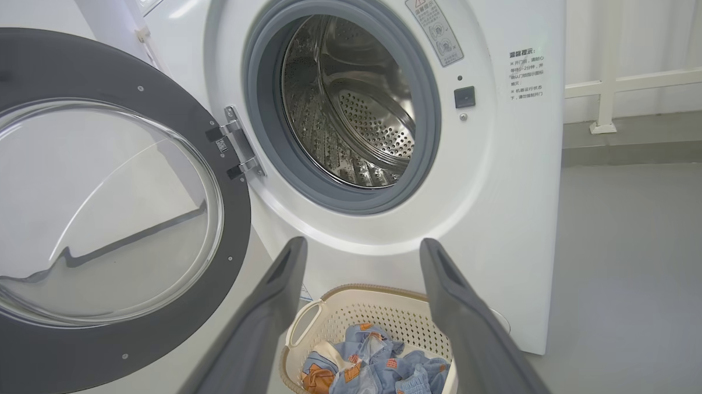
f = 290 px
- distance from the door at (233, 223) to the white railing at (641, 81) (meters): 1.244
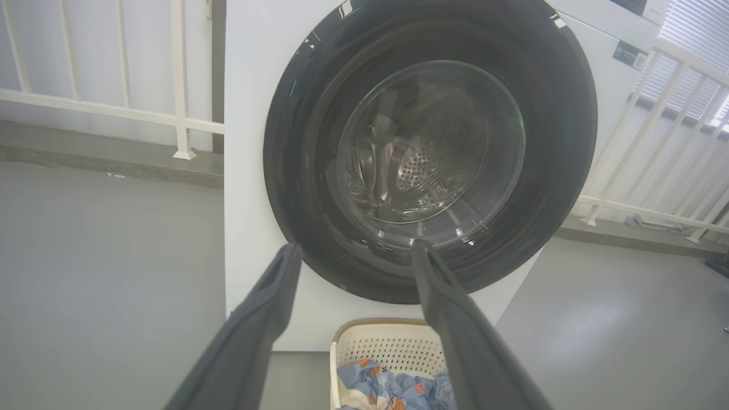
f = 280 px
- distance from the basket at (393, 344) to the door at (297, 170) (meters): 0.427
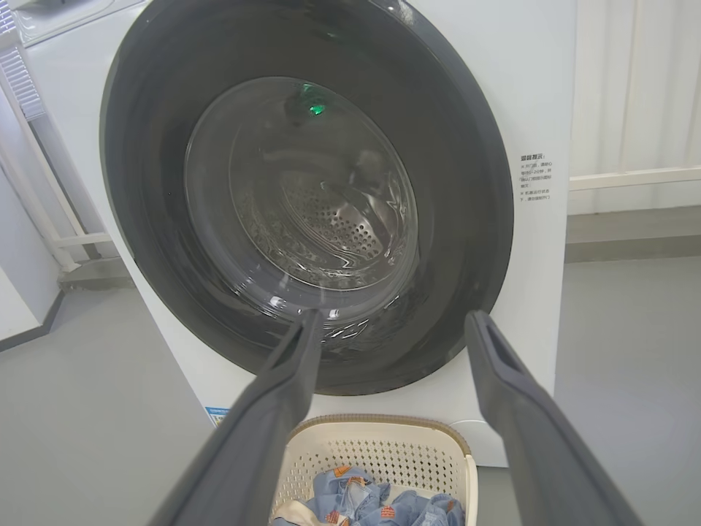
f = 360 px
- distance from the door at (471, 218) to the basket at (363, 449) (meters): 0.415
